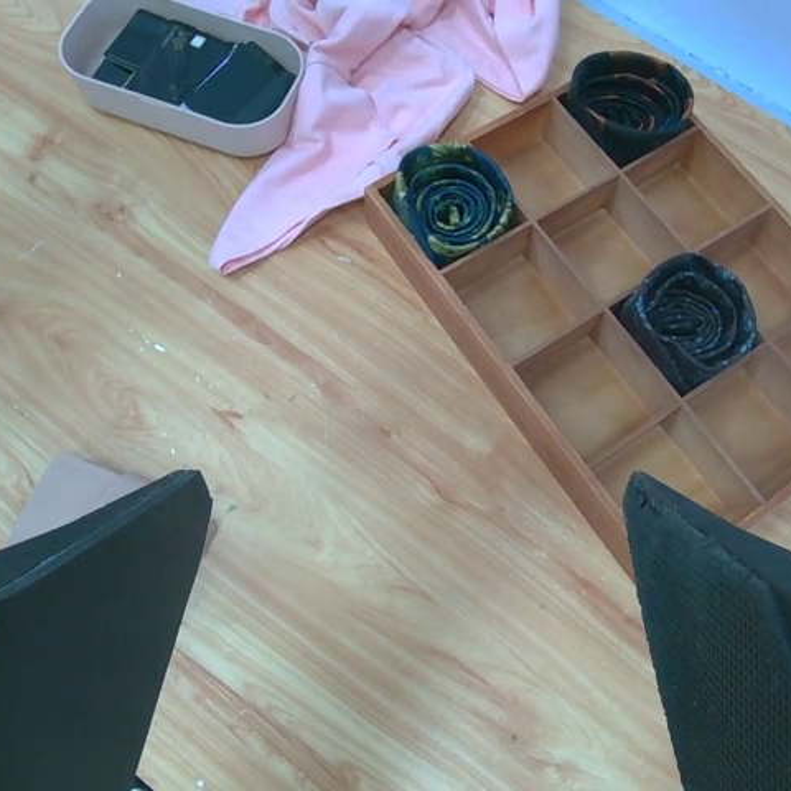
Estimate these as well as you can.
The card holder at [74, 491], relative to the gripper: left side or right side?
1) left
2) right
1

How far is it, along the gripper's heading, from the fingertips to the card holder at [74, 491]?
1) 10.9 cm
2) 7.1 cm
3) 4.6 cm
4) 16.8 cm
4

